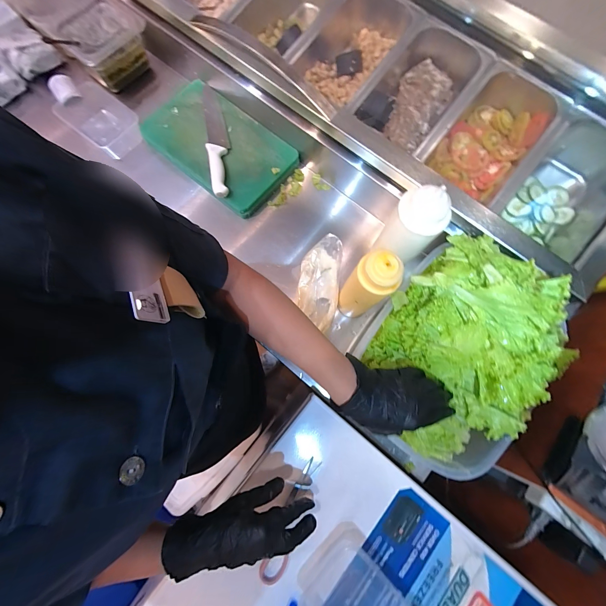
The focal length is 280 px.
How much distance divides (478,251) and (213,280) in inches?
15.19

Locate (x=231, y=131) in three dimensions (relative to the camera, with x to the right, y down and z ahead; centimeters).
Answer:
(-16.6, -39.8, 64.5)

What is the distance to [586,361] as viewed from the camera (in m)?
0.534

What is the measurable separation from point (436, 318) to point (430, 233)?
123 millimetres

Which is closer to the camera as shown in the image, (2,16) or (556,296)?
(556,296)

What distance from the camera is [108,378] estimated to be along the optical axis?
0.182 m

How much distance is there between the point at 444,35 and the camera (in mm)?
590

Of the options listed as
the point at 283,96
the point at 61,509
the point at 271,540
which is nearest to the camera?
the point at 61,509

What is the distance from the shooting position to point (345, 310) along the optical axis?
0.577 metres

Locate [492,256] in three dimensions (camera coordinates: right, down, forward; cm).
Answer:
(28.5, -7.0, 41.7)

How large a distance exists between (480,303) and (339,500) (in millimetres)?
390

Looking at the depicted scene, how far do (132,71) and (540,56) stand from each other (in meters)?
0.932

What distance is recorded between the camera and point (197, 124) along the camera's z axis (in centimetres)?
63.9

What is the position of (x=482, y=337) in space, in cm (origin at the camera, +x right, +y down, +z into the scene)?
(24.7, 4.7, 38.4)

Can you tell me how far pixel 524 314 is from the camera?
0.383 meters

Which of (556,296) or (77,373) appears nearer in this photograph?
(77,373)

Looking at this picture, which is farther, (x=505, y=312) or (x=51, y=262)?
(x=505, y=312)

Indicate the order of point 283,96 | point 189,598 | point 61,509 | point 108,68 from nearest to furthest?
point 61,509 → point 189,598 → point 283,96 → point 108,68

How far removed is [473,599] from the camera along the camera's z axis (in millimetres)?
437

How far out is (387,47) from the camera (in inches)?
25.14

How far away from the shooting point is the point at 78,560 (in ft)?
0.649

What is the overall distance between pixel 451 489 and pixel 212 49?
127.6cm

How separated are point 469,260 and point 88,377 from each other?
468 mm
